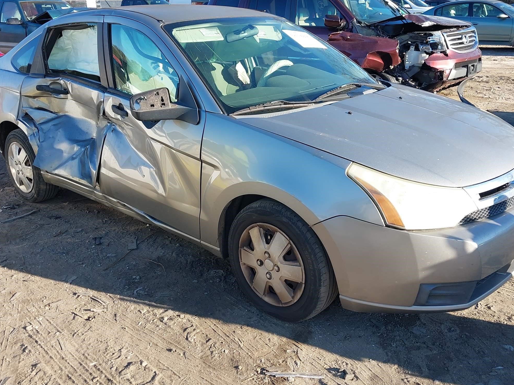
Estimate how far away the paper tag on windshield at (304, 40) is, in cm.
425.4
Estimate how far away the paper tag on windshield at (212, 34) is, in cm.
372.9
